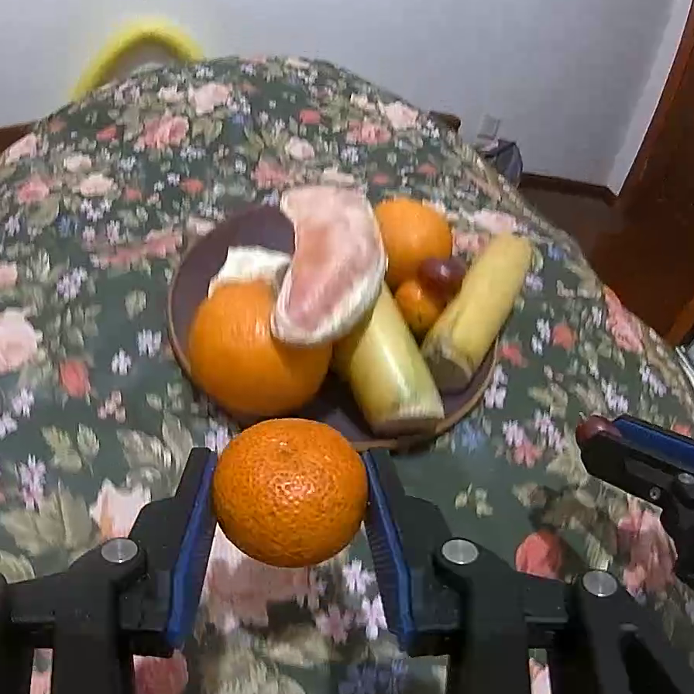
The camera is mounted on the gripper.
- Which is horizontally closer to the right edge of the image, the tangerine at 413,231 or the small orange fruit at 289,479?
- the tangerine
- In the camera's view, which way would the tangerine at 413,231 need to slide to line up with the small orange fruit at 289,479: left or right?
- left
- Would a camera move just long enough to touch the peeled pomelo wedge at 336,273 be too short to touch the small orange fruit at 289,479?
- no
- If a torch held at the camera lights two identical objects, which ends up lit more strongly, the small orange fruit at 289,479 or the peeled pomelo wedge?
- the small orange fruit
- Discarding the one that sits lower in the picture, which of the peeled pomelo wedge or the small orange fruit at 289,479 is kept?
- the peeled pomelo wedge
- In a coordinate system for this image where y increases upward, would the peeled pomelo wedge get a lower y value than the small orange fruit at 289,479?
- no
